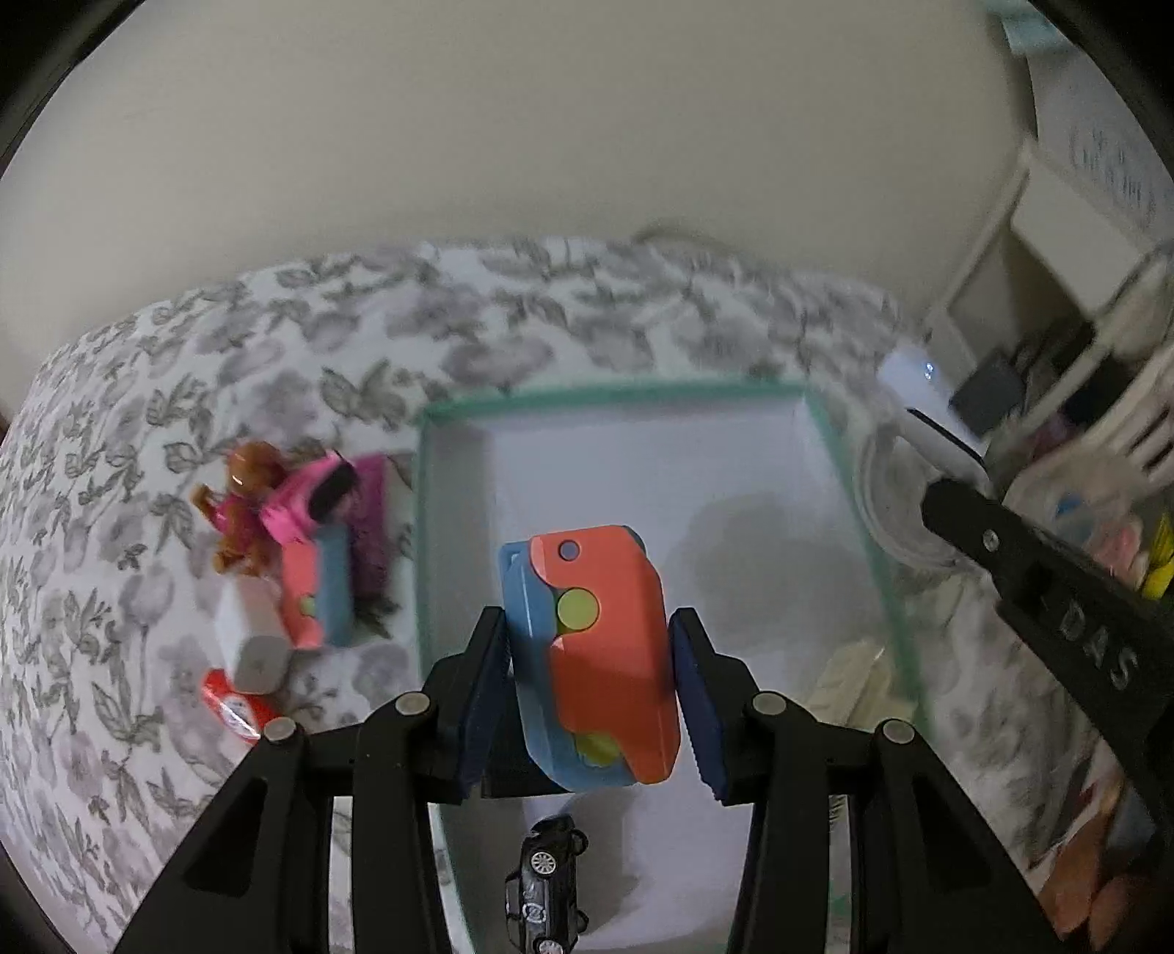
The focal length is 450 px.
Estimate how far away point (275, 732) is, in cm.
6.1
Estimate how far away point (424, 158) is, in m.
0.290
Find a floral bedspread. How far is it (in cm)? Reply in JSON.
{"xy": [312, 356], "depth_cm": 27.1}
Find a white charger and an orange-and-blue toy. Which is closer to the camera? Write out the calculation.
White charger: at (254, 641), depth ~ 15.1 cm
Orange-and-blue toy: at (580, 594), depth ~ 10.5 cm
Comparison: 10.5 < 15.1
Closer: orange-and-blue toy
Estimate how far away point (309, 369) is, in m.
0.266
